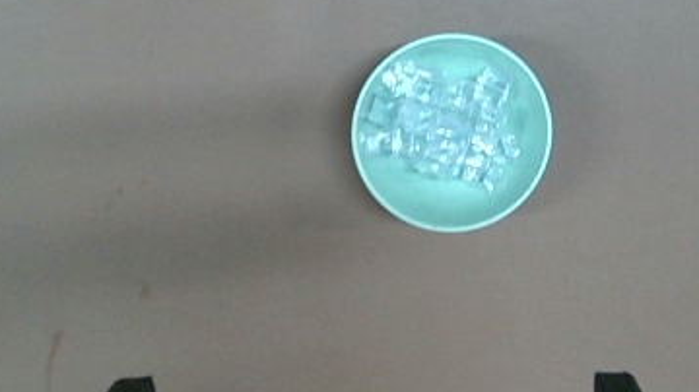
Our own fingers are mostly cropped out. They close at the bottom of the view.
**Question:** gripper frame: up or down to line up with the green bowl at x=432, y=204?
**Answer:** Down.

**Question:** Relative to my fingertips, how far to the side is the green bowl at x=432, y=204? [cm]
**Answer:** 1.9 cm to the right.

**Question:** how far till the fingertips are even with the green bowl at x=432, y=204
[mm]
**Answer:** 369 mm.

